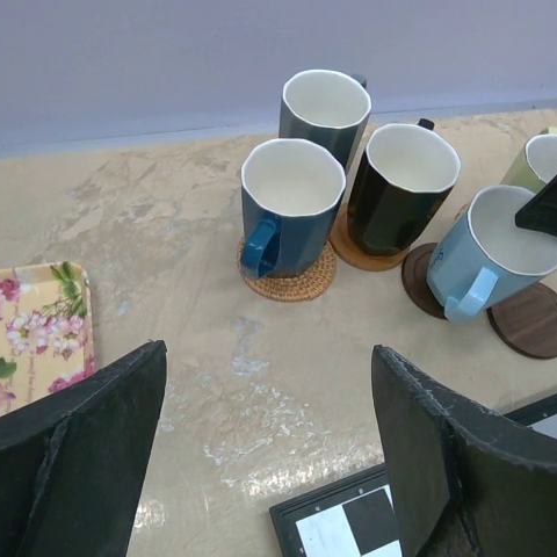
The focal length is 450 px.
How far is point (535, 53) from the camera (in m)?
0.606
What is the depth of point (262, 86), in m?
0.540
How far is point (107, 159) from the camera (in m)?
0.499
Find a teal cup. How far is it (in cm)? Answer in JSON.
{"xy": [325, 110], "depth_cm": 42.6}
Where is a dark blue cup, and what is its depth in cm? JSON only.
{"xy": [287, 203], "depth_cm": 35.1}
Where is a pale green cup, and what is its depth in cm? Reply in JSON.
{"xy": [545, 157], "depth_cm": 42.6}
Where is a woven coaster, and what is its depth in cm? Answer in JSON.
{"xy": [287, 283], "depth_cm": 43.7}
